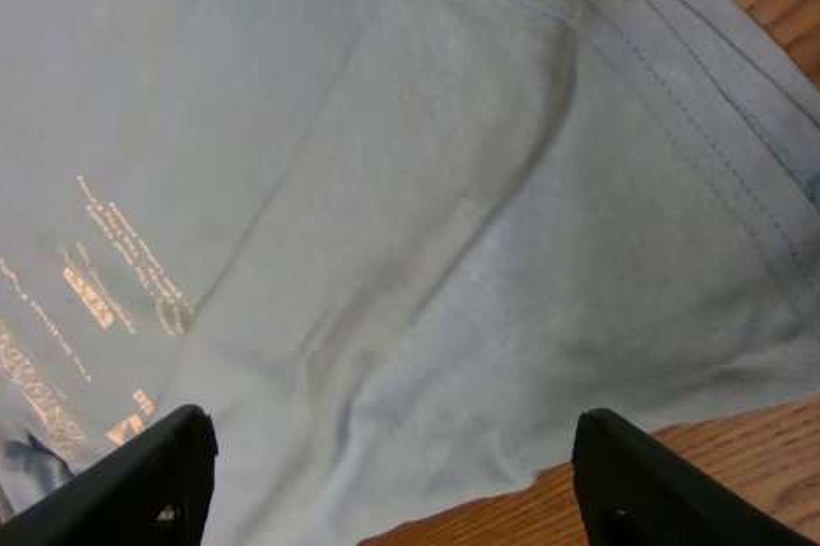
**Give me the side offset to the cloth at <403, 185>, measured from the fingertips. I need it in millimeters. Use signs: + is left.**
-3

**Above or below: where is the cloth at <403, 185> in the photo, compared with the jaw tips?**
above

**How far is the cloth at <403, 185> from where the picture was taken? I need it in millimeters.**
195

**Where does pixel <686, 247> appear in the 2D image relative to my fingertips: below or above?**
above

